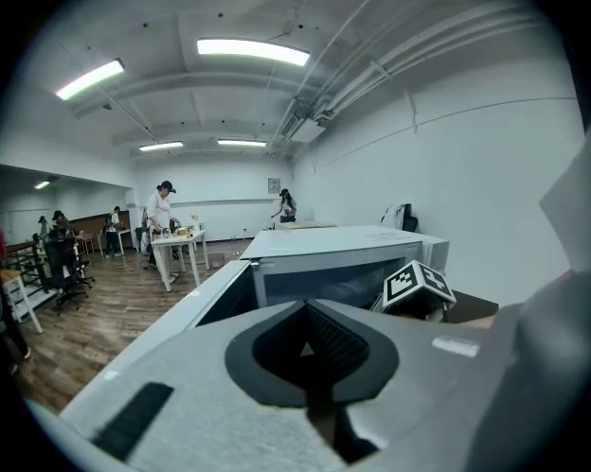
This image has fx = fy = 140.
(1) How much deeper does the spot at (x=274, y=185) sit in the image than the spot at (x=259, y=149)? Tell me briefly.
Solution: How much farther the spot at (x=274, y=185) is than the spot at (x=259, y=149) from the camera: 0.74m.
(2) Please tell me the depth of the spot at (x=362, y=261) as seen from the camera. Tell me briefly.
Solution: The camera sees the spot at (x=362, y=261) at a depth of 0.23m.
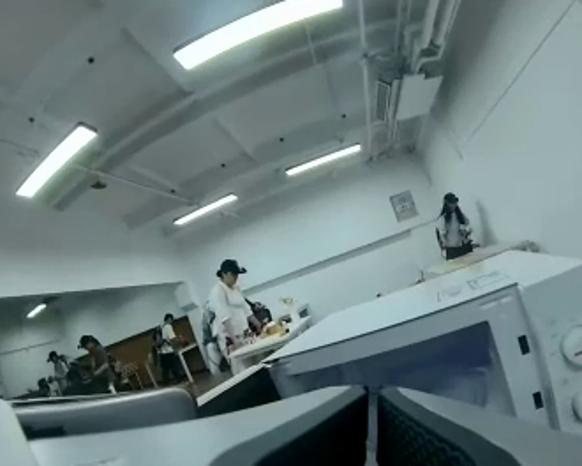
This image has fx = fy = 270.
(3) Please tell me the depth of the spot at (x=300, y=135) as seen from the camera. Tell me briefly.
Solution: The camera sees the spot at (x=300, y=135) at a depth of 4.57m.
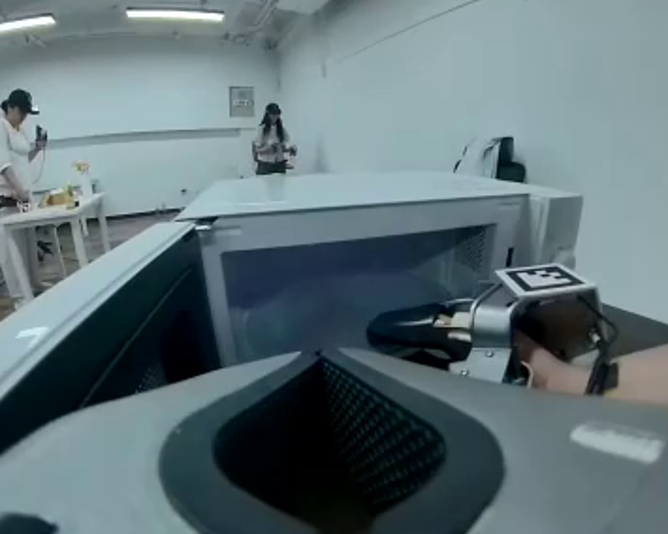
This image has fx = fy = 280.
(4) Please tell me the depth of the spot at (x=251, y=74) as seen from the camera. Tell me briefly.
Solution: The camera sees the spot at (x=251, y=74) at a depth of 4.24m.
